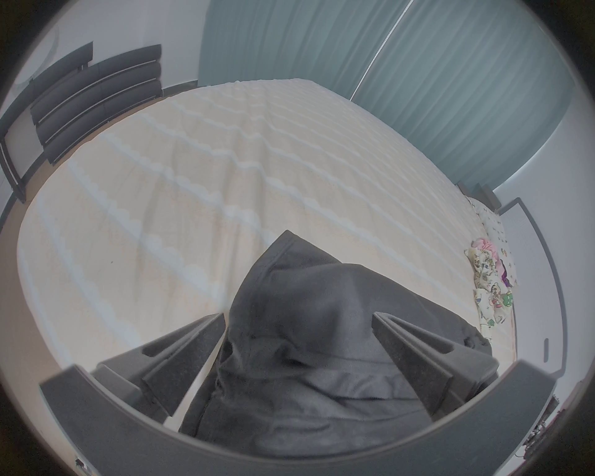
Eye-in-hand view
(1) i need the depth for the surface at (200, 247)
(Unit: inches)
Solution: 5.3 inches
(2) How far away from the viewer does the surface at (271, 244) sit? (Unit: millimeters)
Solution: 163 millimeters
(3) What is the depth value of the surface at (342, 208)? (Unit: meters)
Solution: 0.229 meters
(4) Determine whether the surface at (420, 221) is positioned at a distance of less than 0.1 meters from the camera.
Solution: nope
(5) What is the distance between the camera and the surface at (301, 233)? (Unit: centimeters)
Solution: 18.3 centimeters
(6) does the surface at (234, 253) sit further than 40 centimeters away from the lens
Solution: nope
